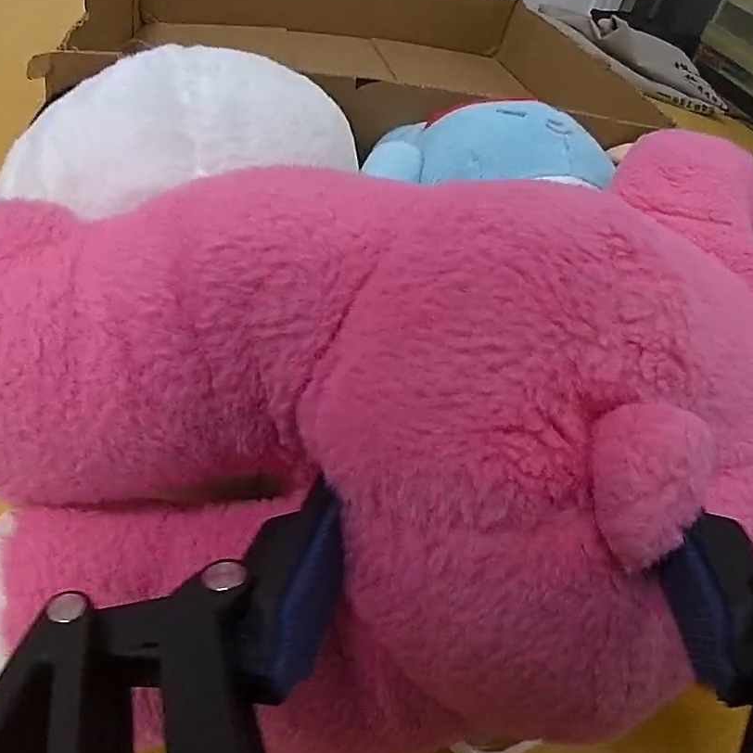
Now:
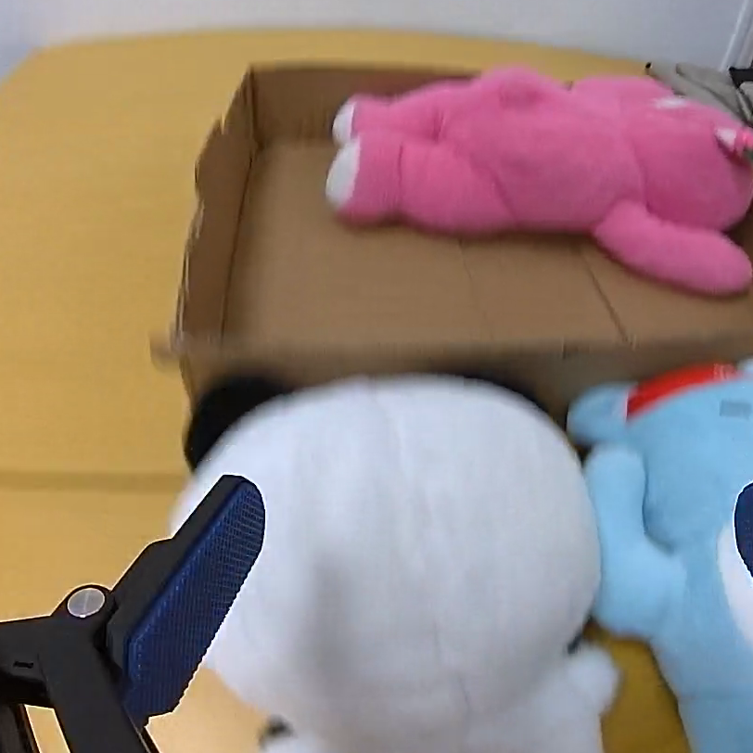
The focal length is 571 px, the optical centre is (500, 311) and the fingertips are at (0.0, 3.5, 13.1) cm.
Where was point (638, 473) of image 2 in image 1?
[414, 159]
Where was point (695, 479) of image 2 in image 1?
[459, 155]
